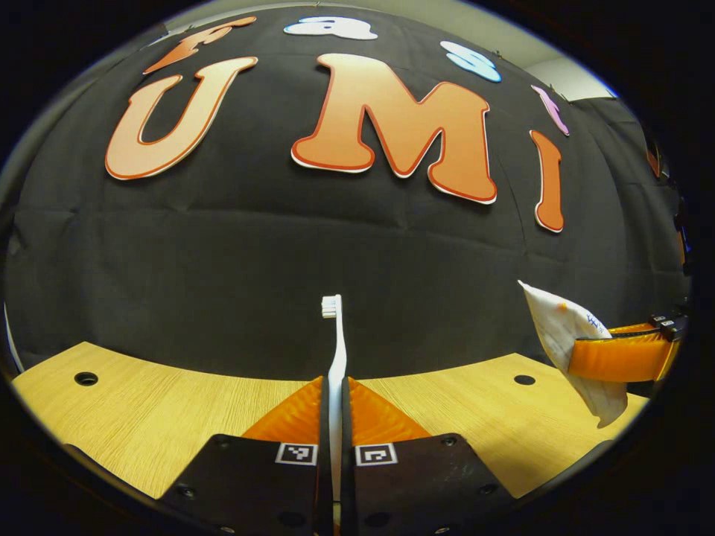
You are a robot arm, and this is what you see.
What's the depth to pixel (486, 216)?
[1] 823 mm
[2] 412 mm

[2]

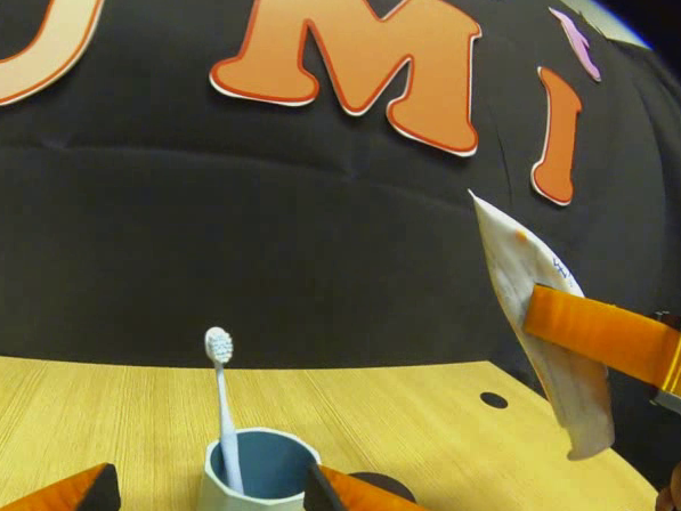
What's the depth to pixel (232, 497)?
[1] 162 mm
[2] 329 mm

[1]

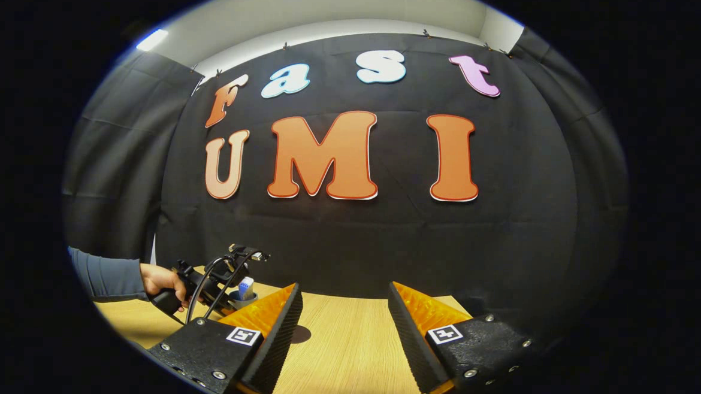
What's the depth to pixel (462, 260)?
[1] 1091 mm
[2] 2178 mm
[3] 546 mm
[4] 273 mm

[3]

